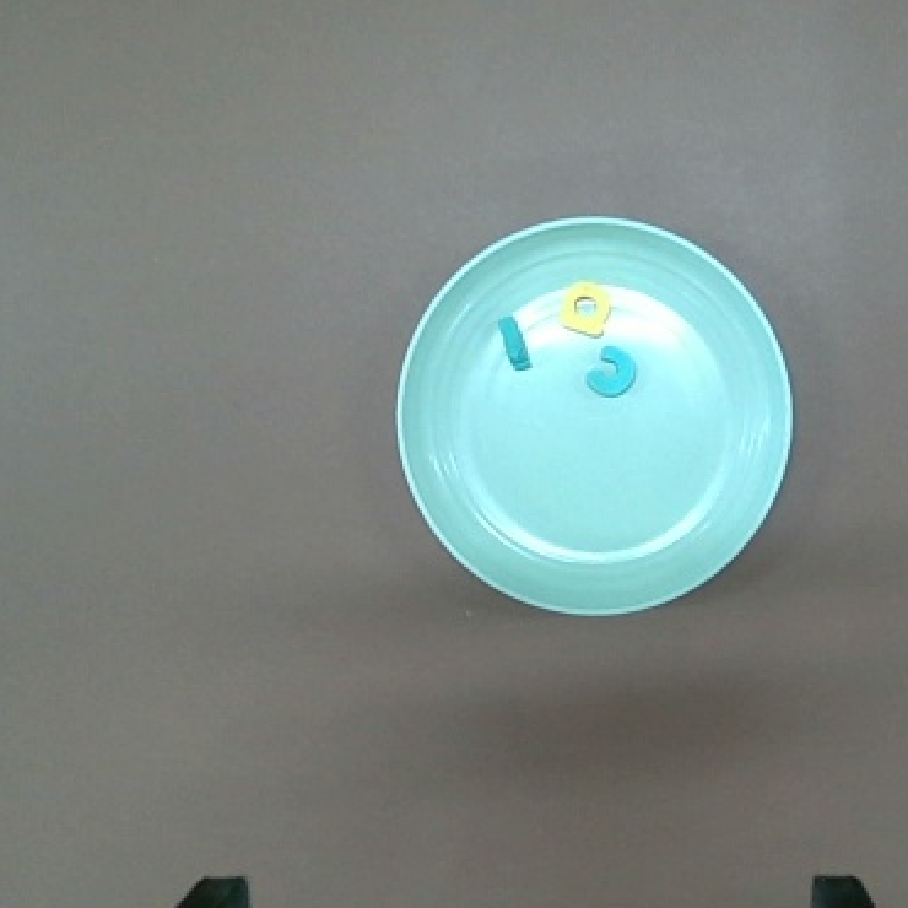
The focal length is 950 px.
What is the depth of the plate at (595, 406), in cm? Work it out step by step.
True size ≈ 19.6 cm
Edges: (595, 219), (595, 612)
Size in the image = 612 − 219 = 393 px
Depth = focal length × true size / size in the image = 950 × 19.6 / 393 = 47.4 cm
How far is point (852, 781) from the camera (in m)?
0.529
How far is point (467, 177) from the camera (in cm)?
48.3
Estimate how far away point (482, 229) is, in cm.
48.7
